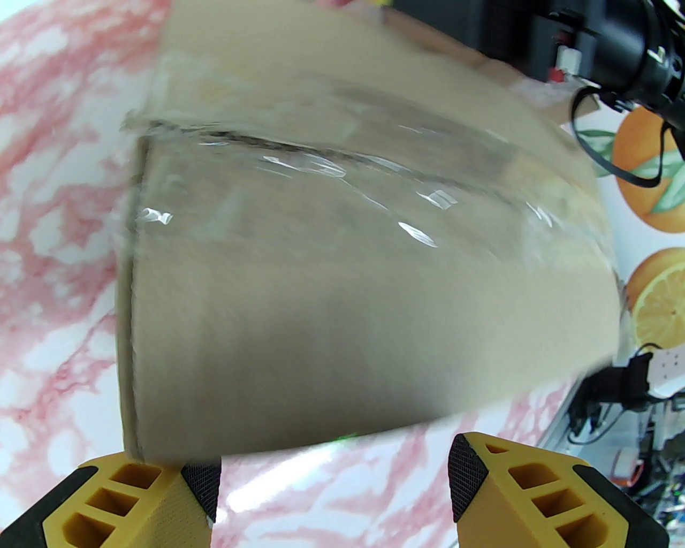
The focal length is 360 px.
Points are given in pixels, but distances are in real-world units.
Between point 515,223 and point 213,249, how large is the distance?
0.328 ft

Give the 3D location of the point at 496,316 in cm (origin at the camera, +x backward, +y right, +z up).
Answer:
(-10.2, 5.0, -1.2)

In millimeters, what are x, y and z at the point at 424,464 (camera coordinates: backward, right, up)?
(-285, 83, -170)

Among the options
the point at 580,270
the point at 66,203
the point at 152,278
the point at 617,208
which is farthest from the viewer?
the point at 617,208

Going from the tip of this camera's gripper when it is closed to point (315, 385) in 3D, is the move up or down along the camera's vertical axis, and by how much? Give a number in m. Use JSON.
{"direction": "up", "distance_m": 0.023}

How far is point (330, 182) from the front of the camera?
0.284 ft

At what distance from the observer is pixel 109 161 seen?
0.658ft

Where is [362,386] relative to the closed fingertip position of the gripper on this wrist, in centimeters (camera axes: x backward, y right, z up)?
(1.3, 1.2, 2.1)

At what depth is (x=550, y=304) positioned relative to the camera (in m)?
0.117

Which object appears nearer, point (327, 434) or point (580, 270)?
point (327, 434)

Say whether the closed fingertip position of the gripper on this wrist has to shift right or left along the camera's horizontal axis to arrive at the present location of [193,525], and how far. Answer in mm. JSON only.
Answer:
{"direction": "left", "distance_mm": 29}

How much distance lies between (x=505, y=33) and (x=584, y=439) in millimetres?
618

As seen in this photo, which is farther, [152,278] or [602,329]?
[602,329]

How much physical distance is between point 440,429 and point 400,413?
0.254 meters

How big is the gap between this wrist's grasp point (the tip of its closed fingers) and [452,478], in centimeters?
4.2

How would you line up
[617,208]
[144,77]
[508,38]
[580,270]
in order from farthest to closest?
1. [617,208]
2. [144,77]
3. [580,270]
4. [508,38]

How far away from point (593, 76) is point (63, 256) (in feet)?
0.973

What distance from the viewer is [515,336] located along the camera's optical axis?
10.5 centimetres

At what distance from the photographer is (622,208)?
559mm

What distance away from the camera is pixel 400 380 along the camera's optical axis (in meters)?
0.084

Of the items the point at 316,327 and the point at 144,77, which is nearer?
the point at 316,327

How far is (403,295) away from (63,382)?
0.214 metres

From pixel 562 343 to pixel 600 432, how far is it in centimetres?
60.1

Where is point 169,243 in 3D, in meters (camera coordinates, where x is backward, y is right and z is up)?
(-0.067, -0.033, 0.007)

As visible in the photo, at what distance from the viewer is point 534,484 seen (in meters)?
0.066

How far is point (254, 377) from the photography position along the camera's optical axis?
6.9cm

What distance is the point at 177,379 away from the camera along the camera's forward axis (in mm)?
62
